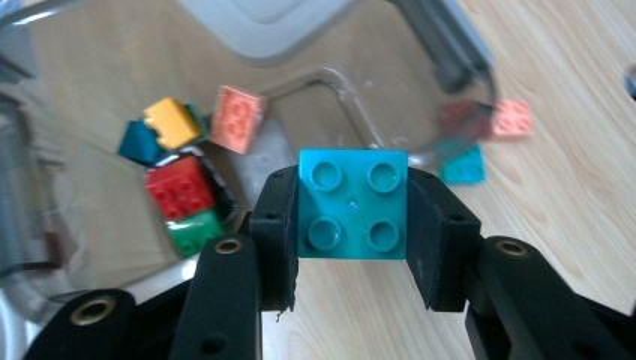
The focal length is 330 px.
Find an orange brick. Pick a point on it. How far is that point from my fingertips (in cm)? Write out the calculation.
Where the fingertips would meet: at (343, 198), depth: about 11.2 cm
Orange brick: at (242, 105), depth: about 26.2 cm
Ahead = object depth - fingertip depth = 26.2 - 11.2 = 15.0 cm
Right of the fingertips: about -6.9 cm
Down from the fingertips: about -6.6 cm
Distance = sqrt(ahead^2 + right^2 + down^2) = sqrt(15.0^2 + (-6.9)^2 + (-6.6)^2) = 17.8 cm
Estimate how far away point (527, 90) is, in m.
0.301
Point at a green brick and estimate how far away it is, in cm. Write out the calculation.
Location: (197, 228)
Edge pixels: (175, 241), (218, 219)
Span in the image = sqrt((218 - 175)^2 + (241 - 219)^2) = 48 px
Physical span: about 3.2 cm
Depth = focal length * physical span / span in the image = 330 * 3.2 / 48 = 22.0 cm
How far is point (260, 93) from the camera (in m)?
0.297
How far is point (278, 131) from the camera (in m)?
0.286
